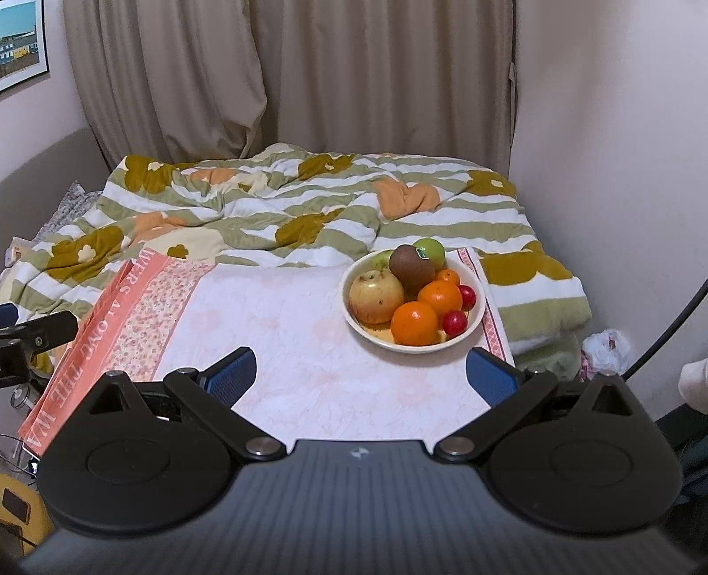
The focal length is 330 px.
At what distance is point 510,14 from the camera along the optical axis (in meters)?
0.96

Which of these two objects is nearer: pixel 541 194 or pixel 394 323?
pixel 394 323

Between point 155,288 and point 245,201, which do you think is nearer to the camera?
point 155,288

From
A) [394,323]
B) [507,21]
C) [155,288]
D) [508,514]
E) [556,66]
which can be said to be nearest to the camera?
[508,514]

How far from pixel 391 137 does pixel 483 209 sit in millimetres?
689

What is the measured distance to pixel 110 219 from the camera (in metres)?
1.01

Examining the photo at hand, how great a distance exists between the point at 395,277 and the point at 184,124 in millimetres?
1419

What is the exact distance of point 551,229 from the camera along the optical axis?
1049 mm

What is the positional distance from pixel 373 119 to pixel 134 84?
122.6 centimetres

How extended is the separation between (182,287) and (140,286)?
10.4 centimetres

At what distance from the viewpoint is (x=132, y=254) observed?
2.834 feet

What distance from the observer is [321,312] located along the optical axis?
0.47 metres

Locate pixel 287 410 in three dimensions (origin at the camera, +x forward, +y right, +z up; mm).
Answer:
(351, -81, -159)

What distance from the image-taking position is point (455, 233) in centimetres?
92.5

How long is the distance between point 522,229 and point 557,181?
0.950 feet

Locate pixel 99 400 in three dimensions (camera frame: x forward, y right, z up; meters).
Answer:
(0.064, -0.070, -0.035)

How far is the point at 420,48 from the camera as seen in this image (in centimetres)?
117.8

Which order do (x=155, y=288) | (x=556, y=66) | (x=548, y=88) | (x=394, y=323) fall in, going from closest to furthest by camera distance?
(x=394, y=323) < (x=155, y=288) < (x=556, y=66) < (x=548, y=88)

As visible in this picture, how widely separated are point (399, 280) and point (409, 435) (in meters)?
0.20

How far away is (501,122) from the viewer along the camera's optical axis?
128.1cm

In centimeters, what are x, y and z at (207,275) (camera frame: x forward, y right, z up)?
(54.2, -26.6, -0.7)

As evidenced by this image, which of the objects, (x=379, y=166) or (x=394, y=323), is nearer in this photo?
(x=394, y=323)

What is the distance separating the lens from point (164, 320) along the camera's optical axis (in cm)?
46.0
